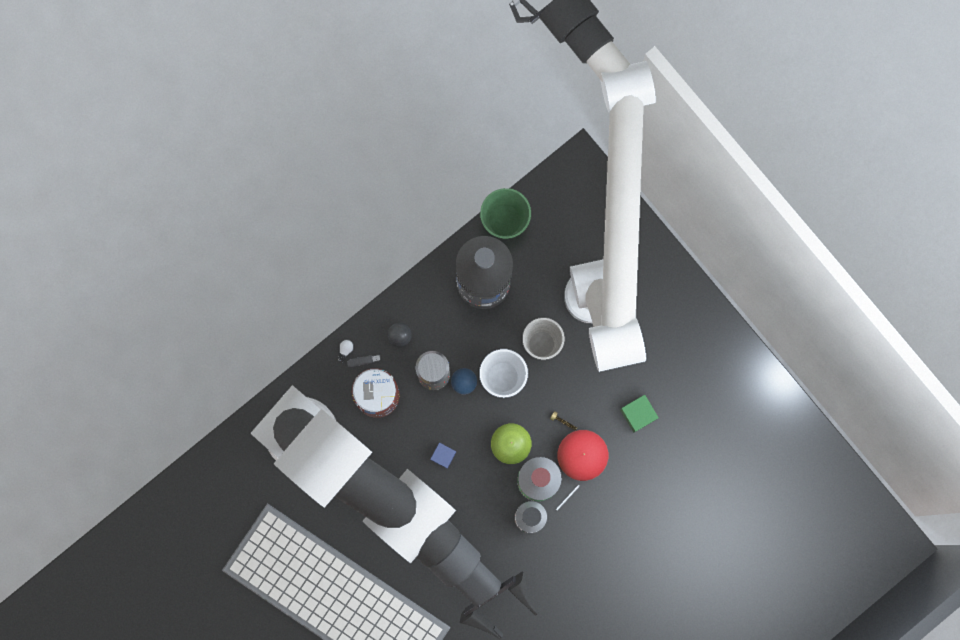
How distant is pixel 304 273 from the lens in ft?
14.401

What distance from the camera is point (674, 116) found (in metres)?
3.668

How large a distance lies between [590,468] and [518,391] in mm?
169

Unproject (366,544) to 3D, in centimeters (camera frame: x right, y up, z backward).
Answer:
(-18.4, -36.4, -360.5)

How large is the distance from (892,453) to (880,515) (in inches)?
19.63

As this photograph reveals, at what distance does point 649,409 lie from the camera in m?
3.585

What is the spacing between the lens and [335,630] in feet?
11.723

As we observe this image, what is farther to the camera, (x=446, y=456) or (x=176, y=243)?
(x=176, y=243)

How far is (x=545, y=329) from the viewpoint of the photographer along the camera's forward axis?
3.615 m

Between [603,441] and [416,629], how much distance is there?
0.427m

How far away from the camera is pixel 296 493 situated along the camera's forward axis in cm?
361.3

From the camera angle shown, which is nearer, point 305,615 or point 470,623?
point 470,623

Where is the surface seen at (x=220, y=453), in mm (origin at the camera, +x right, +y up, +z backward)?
(-423, -218, -3619)

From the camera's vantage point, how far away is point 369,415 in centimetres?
358.8

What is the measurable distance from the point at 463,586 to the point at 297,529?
0.493 meters

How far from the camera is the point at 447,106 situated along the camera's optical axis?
442.5 cm

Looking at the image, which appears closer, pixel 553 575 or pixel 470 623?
pixel 470 623
